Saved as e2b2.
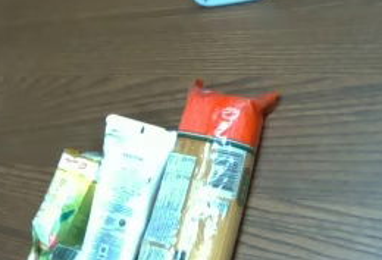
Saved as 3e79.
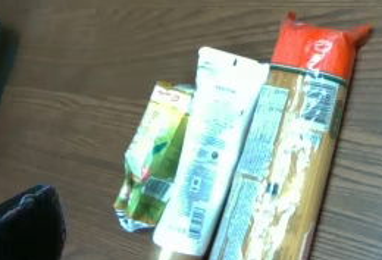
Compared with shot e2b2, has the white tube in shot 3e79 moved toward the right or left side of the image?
right
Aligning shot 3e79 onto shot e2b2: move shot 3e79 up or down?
down
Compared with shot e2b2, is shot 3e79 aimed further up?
no
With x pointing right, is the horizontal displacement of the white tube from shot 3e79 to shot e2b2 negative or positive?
negative
